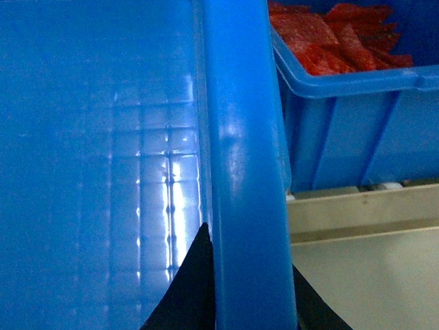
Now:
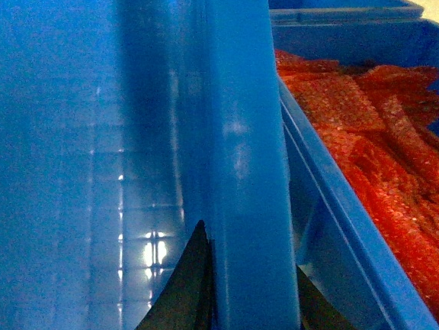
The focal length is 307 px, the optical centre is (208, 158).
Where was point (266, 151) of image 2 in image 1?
moved
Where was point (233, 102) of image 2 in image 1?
moved
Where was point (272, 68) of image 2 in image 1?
moved
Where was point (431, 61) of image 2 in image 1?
[388, 3]
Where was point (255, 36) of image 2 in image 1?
moved
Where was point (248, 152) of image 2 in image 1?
moved
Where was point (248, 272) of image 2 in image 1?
on the gripper
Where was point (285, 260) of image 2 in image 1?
on the gripper
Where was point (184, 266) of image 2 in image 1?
on the gripper
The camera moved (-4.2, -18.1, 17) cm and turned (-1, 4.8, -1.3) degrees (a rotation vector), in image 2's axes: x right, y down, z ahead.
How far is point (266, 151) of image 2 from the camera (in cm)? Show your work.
Same point in image 1: it moved, so can't triangulate
Estimated depth: about 7.0 cm
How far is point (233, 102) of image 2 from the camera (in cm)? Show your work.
Same point in image 1: it moved, so can't triangulate
Estimated depth: about 7.2 cm
